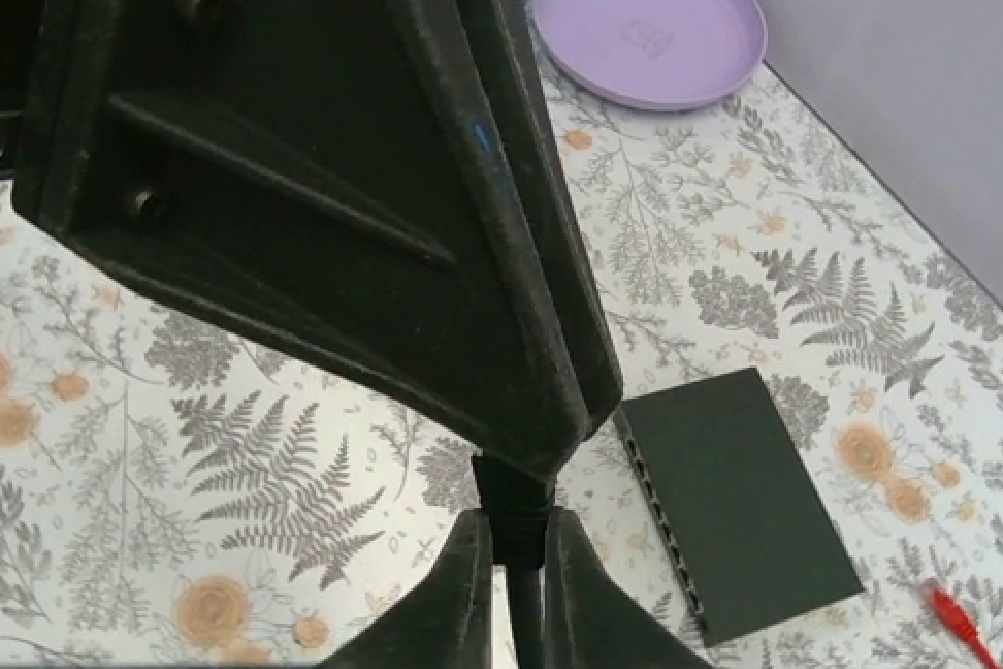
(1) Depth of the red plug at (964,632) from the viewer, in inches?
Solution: 20in
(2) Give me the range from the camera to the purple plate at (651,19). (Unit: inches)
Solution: 27in
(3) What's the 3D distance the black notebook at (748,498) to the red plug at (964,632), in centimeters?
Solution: 16cm
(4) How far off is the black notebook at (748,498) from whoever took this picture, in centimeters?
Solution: 50cm
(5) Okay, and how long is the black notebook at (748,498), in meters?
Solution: 0.16m
